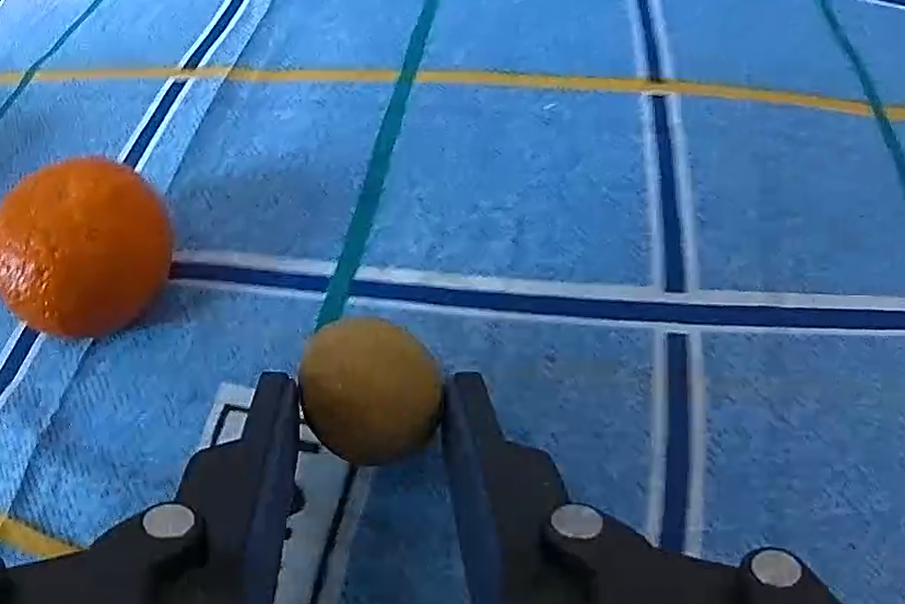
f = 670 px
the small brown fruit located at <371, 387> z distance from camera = 111mm.
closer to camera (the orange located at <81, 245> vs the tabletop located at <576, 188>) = The orange.
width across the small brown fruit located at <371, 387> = 24mm.
